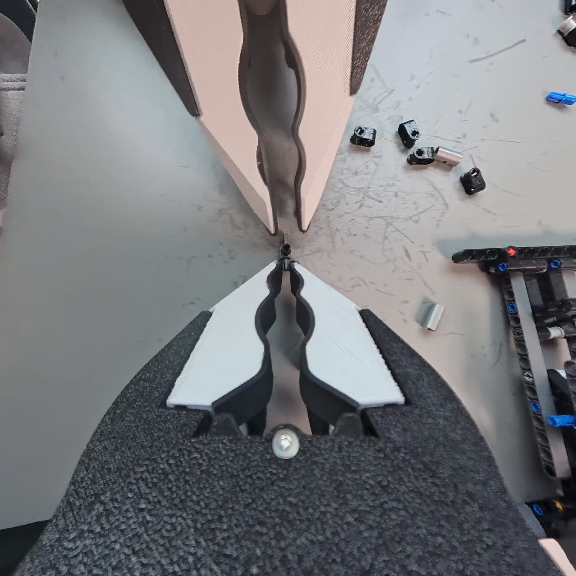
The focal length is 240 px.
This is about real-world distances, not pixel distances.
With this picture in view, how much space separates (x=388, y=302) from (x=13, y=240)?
0.791 ft

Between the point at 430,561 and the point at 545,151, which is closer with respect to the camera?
the point at 430,561

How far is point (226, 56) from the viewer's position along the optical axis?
0.089 meters

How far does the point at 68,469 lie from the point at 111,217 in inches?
6.09

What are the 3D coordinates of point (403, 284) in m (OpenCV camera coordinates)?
(0.074, -0.002, 0.156)

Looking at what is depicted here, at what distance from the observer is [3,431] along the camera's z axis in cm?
14.4

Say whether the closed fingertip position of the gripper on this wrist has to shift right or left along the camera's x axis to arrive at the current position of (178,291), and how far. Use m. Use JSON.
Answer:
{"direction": "left", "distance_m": 0.069}

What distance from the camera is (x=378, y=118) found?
162mm

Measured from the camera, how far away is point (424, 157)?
0.153 meters

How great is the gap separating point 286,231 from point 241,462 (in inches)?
5.10

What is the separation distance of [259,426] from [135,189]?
0.169 metres

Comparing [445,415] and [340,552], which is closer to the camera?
[340,552]

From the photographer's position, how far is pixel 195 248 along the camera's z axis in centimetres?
15.5

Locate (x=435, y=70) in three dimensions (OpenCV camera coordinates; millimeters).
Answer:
(101, -148, 165)

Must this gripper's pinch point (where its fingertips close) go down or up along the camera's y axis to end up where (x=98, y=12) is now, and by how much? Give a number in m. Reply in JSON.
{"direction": "up", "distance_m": 0.172}

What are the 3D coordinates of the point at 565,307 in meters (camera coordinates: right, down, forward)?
(0.146, 0.011, 0.127)

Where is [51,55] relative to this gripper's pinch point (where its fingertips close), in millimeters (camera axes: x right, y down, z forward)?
(-157, -140, 8)

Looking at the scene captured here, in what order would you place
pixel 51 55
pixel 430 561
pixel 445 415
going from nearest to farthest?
pixel 430 561
pixel 445 415
pixel 51 55

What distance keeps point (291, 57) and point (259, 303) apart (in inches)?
3.93

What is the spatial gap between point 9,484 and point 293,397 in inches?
6.86

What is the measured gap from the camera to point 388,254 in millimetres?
157

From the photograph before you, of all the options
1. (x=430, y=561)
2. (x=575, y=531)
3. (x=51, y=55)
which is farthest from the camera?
(x=51, y=55)

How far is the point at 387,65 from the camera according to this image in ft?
0.541

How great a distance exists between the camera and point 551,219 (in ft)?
0.524

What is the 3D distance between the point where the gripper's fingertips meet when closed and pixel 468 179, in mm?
128

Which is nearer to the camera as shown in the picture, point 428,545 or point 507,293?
point 428,545

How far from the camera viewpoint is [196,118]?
101 mm
